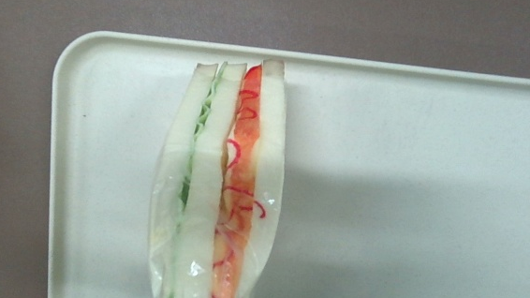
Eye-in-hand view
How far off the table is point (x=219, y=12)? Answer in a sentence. Relative to the table, the height of point (x=219, y=12) is 0.0 cm.
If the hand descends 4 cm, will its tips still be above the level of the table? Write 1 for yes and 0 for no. 1
